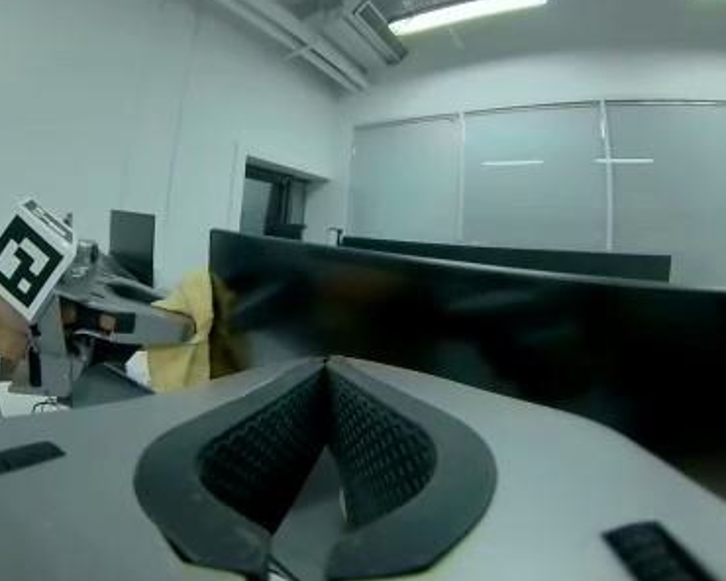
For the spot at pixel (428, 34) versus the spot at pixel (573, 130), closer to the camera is the spot at pixel (573, 130).
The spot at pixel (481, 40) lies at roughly 2.01 m from the camera.
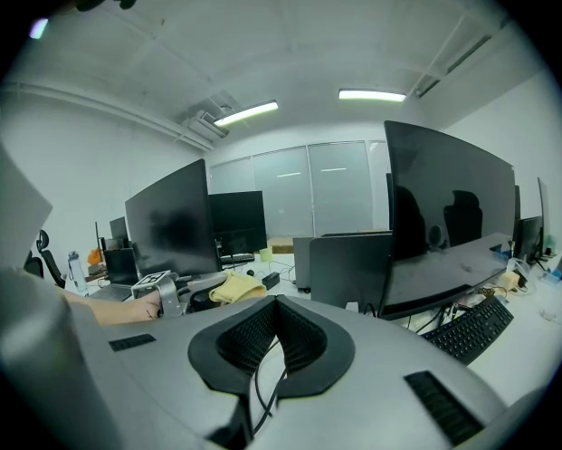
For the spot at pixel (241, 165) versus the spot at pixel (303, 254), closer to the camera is the spot at pixel (303, 254).
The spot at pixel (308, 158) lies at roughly 2.54 m from the camera.
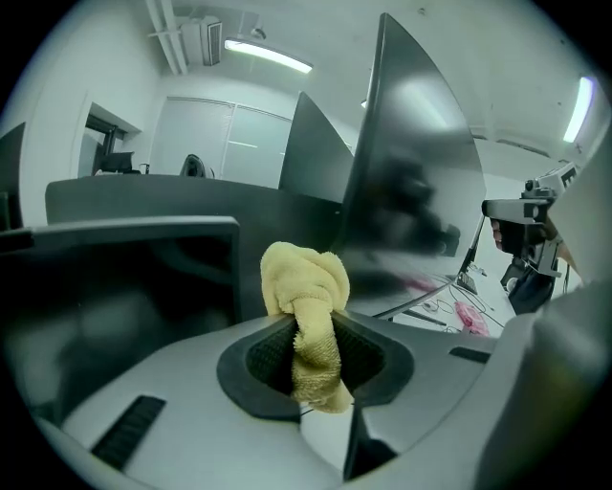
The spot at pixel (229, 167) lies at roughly 1.95 m from the camera.
